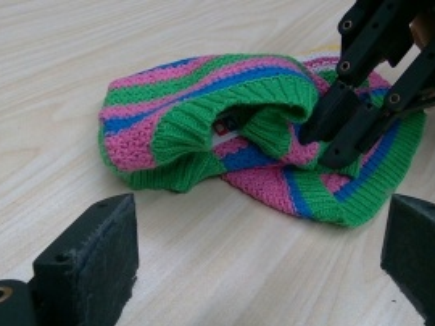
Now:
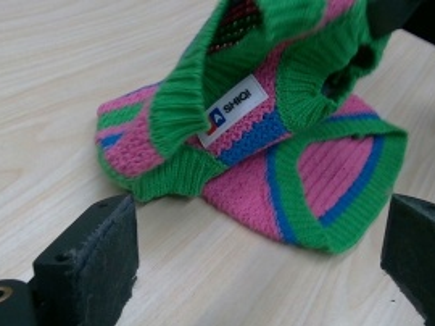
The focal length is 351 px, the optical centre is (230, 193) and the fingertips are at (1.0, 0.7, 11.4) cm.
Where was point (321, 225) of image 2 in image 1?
[336, 199]
